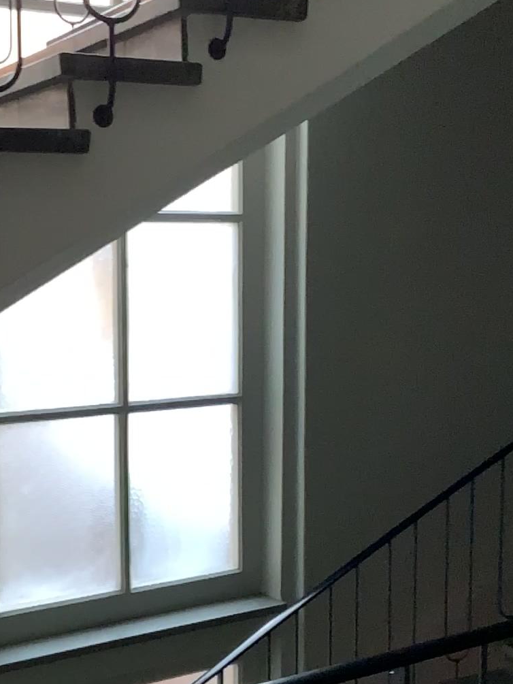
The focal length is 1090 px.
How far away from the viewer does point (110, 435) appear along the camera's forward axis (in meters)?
4.78

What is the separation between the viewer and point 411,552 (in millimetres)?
5050

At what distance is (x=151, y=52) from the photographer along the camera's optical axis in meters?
2.48

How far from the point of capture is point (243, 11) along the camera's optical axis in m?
2.62

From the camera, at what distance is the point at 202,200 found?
16.2 ft

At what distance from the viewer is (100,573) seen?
4828mm

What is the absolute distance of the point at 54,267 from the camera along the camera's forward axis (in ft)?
8.02

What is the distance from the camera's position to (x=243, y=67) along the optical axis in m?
2.63

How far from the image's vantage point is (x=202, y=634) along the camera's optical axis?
4.89 metres

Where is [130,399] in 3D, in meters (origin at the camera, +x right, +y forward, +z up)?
(-0.56, 4.82, -0.26)
